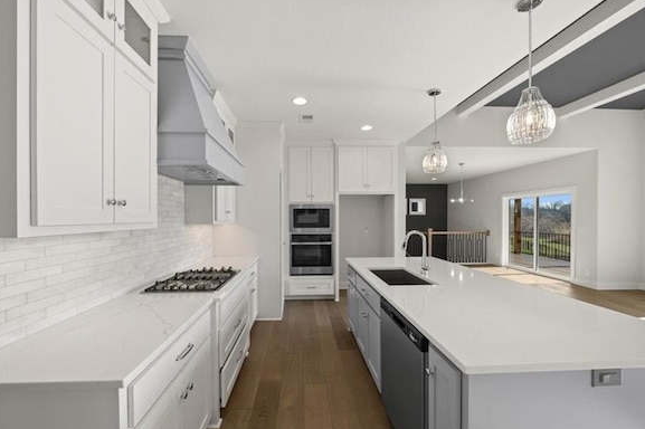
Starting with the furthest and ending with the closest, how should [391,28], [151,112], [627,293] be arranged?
[627,293], [391,28], [151,112]

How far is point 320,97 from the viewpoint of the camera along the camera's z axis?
10.2 feet

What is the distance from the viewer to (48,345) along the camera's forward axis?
1.12 metres

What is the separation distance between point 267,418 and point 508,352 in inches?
66.6

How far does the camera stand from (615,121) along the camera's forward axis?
18.1 feet

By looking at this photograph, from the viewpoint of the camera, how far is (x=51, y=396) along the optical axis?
0.92 meters

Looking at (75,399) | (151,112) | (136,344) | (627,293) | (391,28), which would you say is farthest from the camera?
(627,293)

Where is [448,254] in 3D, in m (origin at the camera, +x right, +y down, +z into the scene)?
(3.87, 1.22, 9.37)

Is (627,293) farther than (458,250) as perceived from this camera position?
No

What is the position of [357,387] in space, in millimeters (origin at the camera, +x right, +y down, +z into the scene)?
(278, 1401, 2451)

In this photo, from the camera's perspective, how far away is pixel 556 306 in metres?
1.67

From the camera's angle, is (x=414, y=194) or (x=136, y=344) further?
(x=414, y=194)

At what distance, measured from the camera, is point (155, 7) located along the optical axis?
1.65 metres

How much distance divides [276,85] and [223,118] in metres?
0.78

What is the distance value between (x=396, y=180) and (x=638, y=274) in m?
4.76

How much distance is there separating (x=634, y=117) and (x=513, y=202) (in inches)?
113

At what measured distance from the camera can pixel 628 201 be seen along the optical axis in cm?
553

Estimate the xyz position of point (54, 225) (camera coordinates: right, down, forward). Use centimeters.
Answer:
(-87, 3, 95)

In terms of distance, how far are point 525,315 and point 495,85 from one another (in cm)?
335

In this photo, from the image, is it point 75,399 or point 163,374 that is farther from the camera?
point 163,374

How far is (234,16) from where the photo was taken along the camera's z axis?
1794mm

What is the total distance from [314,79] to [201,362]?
2342 millimetres

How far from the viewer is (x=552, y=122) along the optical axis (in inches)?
75.0
